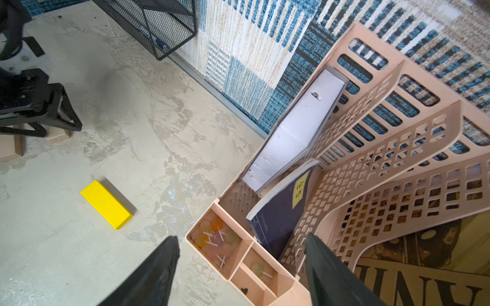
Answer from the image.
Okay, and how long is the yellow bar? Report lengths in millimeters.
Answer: 94 mm
